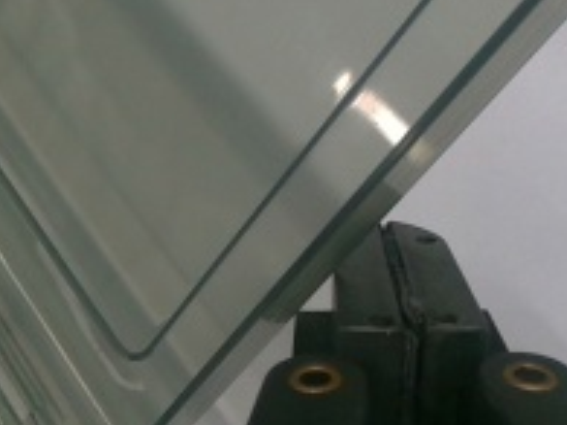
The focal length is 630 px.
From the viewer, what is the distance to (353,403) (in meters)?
0.068

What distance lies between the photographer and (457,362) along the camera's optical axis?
0.254 feet

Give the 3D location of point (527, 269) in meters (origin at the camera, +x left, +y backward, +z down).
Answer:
(-0.056, -0.140, 0.013)

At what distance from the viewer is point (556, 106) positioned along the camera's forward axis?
0.155 m

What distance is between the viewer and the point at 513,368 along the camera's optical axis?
72mm

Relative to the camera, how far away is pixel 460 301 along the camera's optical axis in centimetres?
8.4

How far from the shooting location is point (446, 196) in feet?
0.488

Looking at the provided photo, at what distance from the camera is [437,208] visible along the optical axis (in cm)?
14.8

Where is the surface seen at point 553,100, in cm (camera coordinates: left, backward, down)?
(-6.8, -15.6, -2.8)

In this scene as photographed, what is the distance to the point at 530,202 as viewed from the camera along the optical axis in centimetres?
14.6

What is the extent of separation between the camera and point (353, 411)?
6.6cm
